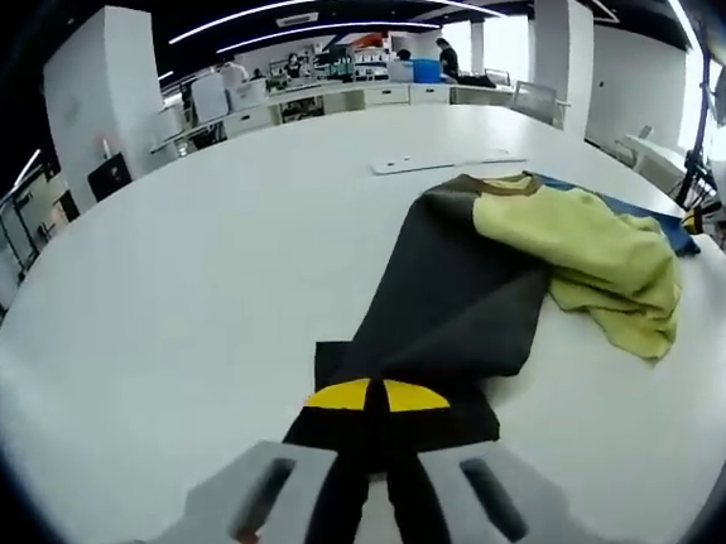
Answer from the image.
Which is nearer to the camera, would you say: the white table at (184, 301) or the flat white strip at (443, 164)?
The white table
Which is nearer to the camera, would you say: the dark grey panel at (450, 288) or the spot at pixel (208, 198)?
The dark grey panel at (450, 288)
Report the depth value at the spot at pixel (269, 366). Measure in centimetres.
~16.4 cm
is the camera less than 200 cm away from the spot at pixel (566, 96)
No
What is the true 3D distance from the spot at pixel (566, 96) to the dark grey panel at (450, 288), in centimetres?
~453.0 cm
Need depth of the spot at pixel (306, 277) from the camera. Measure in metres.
~0.224 m
